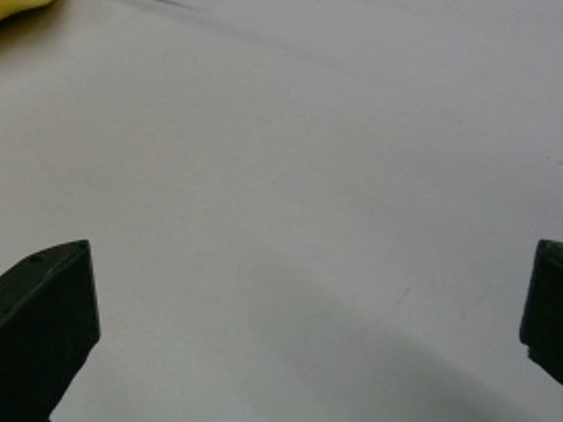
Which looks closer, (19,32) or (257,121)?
(257,121)

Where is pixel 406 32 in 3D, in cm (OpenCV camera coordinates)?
(6.8, -9.7, 24.9)

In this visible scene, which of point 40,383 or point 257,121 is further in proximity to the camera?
point 257,121

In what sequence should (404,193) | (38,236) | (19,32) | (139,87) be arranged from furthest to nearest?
(19,32), (139,87), (38,236), (404,193)

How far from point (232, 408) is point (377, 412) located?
44mm

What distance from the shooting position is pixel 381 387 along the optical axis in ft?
0.444

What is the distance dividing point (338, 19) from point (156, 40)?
11.9cm

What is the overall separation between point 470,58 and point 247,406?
0.627 feet

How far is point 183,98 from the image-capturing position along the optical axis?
250 millimetres

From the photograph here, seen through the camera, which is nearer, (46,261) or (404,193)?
(46,261)

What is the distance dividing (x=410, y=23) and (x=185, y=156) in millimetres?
145

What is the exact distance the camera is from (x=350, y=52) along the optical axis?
0.246 m

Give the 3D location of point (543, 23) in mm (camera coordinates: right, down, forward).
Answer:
(131, -94, 232)

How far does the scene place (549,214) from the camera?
0.534 ft

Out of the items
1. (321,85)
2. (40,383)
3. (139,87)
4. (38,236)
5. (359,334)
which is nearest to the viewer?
(40,383)

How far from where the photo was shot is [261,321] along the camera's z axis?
0.156m

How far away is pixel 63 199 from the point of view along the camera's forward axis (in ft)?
0.708

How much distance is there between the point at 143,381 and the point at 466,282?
0.114 metres

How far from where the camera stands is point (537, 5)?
24.2 cm

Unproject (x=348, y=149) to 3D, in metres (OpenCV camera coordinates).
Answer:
(0.029, -0.027, 0.201)

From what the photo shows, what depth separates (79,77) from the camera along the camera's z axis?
0.287 meters

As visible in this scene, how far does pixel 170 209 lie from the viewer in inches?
7.79

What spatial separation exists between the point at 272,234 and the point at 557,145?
0.118 m
